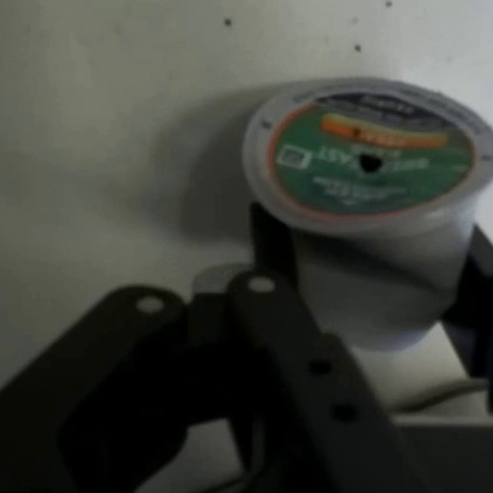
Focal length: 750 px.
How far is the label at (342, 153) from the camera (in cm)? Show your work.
Physical size: about 4.0 cm
Opposite edges: (269, 153), (474, 153)
Apparent size = 474 - 269 = 205 px
Distance = focal length * physical size / apparent size = 750 * 4.0 / 205 = 14.6 cm
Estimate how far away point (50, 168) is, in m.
0.173
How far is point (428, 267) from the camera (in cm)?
14.0
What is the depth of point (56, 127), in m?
0.169
